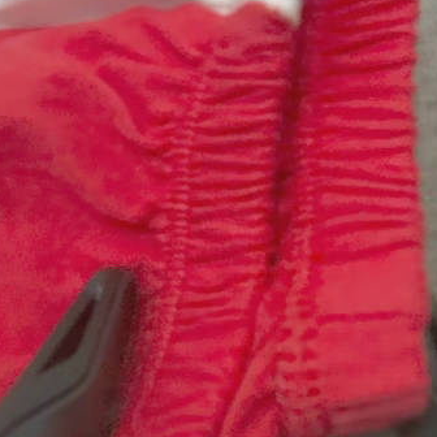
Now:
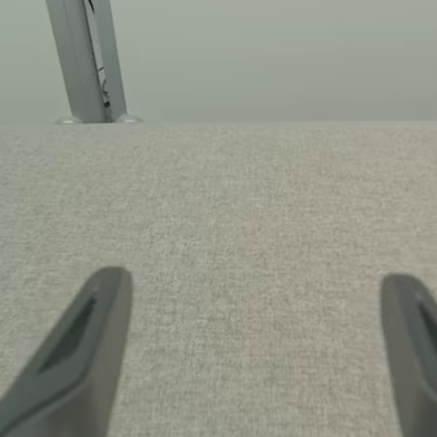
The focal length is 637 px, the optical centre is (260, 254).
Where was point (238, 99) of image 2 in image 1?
out of view
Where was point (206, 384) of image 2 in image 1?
out of view
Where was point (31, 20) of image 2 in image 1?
out of view
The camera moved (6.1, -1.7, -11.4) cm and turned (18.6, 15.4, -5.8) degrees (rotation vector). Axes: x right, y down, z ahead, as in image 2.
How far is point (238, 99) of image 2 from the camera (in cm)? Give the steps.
Same point in image 1: out of view, so can't triangulate
Depth ≈ 69.2 cm
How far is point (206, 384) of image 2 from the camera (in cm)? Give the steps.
Same point in image 1: out of view, so can't triangulate
Depth ≈ 21.8 cm
